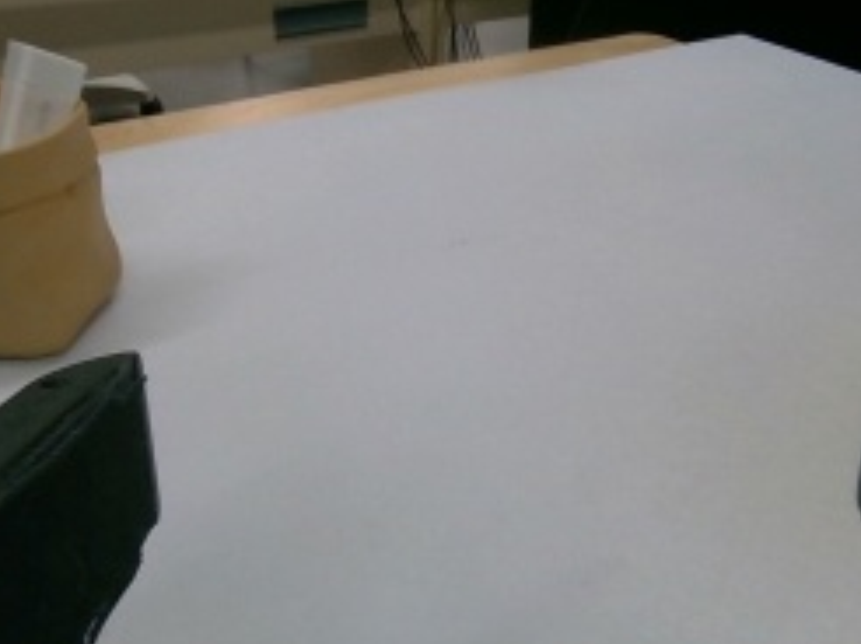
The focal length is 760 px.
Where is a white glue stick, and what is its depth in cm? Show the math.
Position in the image: (43, 75)
Opposite edges: (2, 95), (70, 108)
Span in the image = sqrt((70 - 2)**2 + (108 - 95)**2) = 69 px
Real span ~ 2.1 cm
Distance = focal length * real span / span in the image = 760 * 2.1 / 69 = 23.1 cm
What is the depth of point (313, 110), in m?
0.517
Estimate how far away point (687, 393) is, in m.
0.269
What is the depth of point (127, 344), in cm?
27.8
